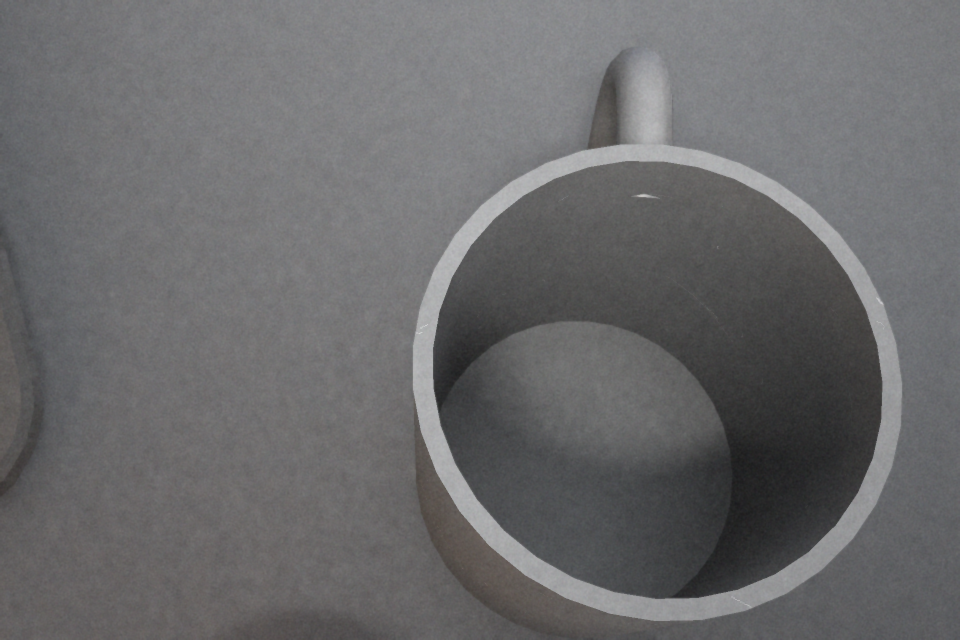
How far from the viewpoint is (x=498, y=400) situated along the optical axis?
0.805 feet

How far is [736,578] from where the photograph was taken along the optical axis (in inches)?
7.21

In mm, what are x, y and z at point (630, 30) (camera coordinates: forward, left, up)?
(282, -39, 75)

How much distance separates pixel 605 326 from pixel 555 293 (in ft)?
0.085

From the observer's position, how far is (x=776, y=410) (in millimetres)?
212

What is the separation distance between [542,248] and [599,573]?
0.077 m

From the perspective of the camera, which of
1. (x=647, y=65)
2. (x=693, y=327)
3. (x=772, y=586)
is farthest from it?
(x=693, y=327)

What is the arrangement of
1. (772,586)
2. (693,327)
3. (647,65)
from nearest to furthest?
(772,586)
(647,65)
(693,327)

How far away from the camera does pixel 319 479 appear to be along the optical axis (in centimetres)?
24.2

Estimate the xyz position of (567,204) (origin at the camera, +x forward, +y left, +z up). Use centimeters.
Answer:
(18.4, -1.5, 2.0)

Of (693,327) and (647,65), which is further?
(693,327)

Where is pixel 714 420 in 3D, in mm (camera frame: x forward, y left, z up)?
(246, -53, -23)

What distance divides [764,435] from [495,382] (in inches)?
2.41

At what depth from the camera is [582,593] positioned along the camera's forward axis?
152 mm

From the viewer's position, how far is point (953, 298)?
0.263 metres

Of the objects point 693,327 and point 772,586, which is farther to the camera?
point 693,327

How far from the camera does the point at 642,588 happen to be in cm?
23.4

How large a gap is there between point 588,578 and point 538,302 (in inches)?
2.39

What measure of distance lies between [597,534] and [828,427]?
0.226 feet

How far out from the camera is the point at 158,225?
258 mm

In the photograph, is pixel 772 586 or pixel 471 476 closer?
pixel 772 586

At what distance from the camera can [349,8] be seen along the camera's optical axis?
280mm

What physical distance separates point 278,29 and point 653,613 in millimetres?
186
